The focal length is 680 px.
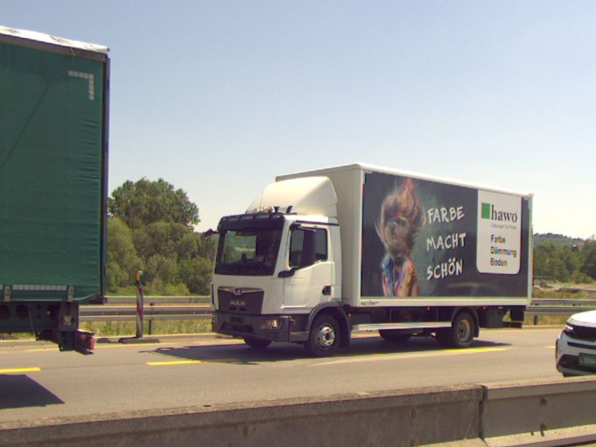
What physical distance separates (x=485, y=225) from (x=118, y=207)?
10201 mm

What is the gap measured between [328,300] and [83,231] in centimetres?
593

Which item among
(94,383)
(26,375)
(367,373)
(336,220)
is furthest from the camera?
(336,220)

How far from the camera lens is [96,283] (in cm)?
768

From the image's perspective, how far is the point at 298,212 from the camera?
47.3 feet

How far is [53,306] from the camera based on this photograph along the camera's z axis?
25.7 ft

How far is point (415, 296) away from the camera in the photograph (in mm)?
14207

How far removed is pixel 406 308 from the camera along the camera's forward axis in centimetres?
1497

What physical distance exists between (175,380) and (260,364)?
6.97 ft

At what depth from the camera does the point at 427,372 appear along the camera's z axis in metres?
10.3

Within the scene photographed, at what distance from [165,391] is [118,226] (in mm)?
2008

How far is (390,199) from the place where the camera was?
45.2 ft

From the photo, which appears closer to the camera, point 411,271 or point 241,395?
point 241,395

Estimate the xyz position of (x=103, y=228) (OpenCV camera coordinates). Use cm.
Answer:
(-223, 5, 779)

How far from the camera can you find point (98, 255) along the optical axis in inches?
305

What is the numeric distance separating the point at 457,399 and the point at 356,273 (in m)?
7.52

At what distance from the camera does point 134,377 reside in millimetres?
9347

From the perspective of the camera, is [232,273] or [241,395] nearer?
[241,395]

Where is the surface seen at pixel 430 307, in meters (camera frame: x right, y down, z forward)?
(3.03, 1.85, 15.62)

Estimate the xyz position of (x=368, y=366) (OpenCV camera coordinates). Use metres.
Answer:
(1.12, 2.20, 10.85)

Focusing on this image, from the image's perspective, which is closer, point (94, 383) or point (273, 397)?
point (273, 397)

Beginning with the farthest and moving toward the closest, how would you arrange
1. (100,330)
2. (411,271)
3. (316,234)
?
1. (411,271)
2. (316,234)
3. (100,330)

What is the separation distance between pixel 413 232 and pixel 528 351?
10.6 ft
